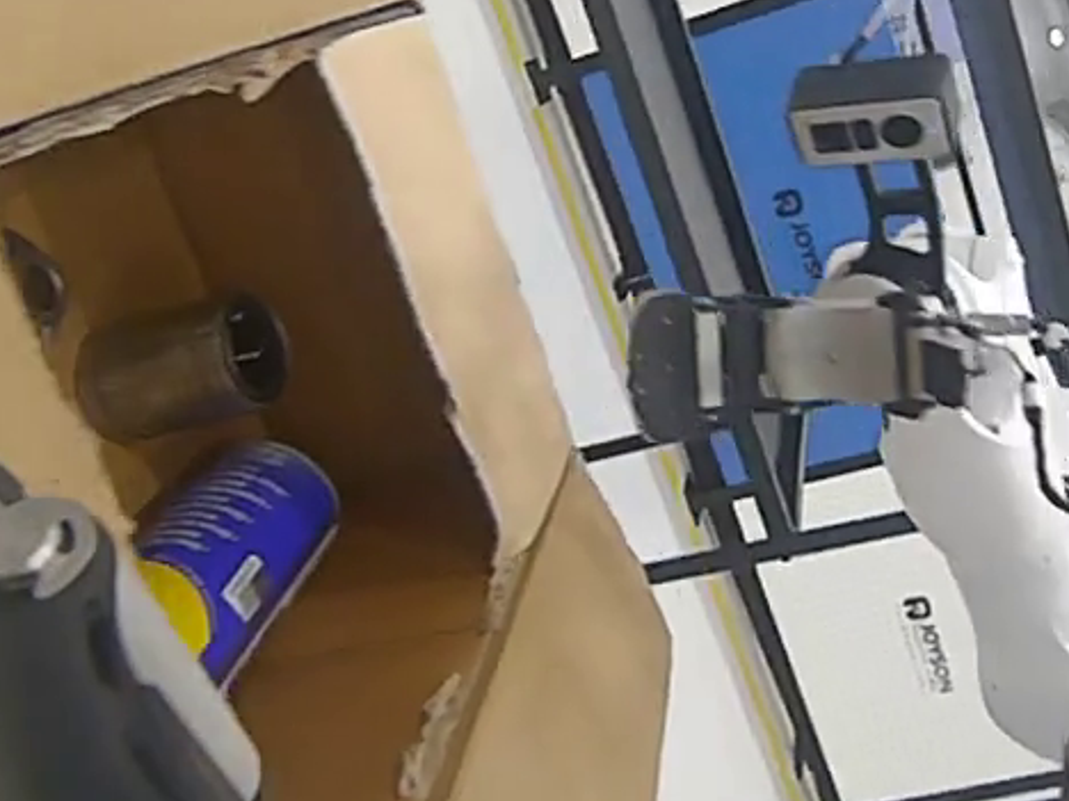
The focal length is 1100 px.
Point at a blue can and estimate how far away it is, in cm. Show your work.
Pixel: (224, 553)
Opposite edges: (164, 497), (294, 594)
Apparent size = sqrt((294 - 164)^2 + (594 - 497)^2) = 162 px
Real size: about 6.1 cm
Depth = focal length * real size / apparent size = 1100 * 6.1 / 162 = 41.4 cm
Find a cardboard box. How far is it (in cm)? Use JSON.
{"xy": [489, 612], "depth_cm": 40.3}
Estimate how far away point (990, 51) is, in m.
1.001
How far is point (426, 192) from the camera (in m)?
0.460
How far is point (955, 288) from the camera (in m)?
0.504
